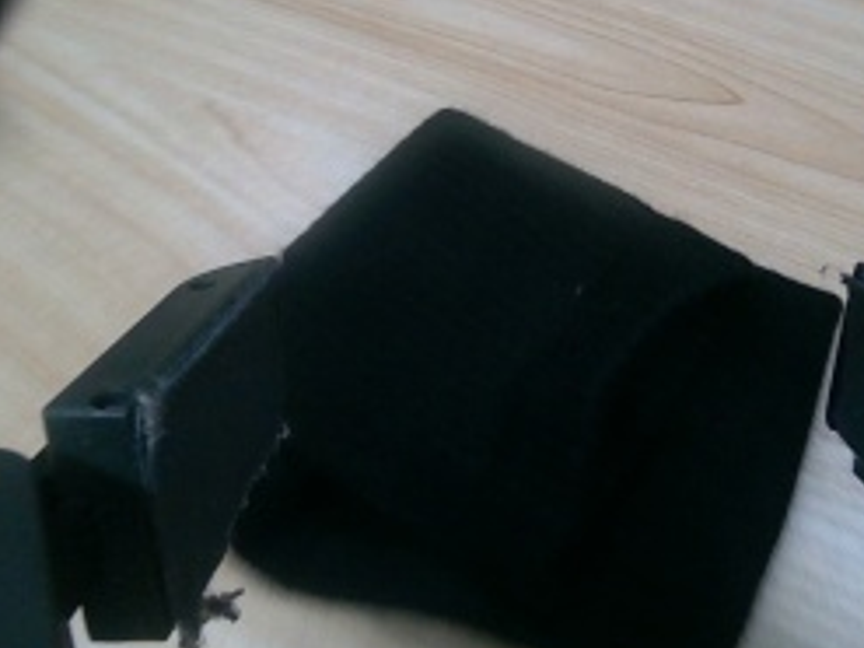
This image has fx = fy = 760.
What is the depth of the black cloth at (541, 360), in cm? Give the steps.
Actual span: about 9.0 cm
Edge pixels: (462, 619), (597, 181)
Apparent span = sqrt((597 - 462)^2 + (619 - 181)^2) = 458 px
Depth = focal length * actual span / apparent span = 760 * 9.0 / 458 = 14.9 cm
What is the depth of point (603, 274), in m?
0.15
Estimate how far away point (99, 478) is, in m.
0.06
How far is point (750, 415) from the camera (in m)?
0.14
